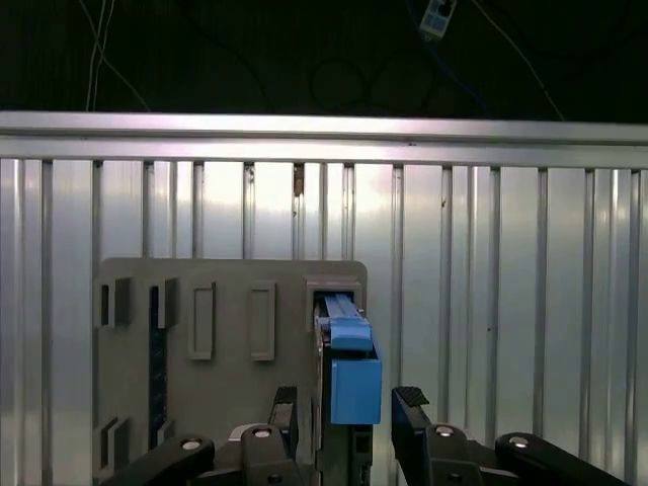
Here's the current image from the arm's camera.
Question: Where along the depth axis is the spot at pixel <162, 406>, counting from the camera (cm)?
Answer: 30.2 cm.

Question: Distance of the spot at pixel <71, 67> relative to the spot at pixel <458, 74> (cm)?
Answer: 111.6 cm.

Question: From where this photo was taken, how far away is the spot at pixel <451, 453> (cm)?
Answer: 10.2 cm.

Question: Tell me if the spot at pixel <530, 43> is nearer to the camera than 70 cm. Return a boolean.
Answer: False

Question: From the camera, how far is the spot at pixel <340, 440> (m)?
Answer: 0.167 m.

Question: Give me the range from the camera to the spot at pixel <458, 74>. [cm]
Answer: 115.7 cm.

